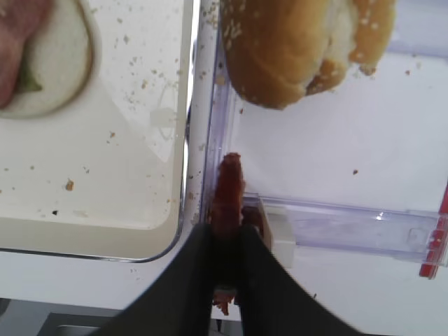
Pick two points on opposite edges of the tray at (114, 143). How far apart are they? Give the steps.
Physical span ≈ 10.0 cm
Edges: (26, 119), (184, 132)
Span in the image = sqrt((184 - 26)^2 + (132 - 119)^2) = 159 px
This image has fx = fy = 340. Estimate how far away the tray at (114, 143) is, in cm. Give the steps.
Depth = focal length * physical span / span in the image = 340 * 10.0 / 159 = 21.4 cm
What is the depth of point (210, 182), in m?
0.24
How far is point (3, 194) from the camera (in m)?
0.23
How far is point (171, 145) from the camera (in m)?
0.23
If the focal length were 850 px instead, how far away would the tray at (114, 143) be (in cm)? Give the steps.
Depth = focal length * physical span / span in the image = 850 * 10.0 / 159 = 53.5 cm
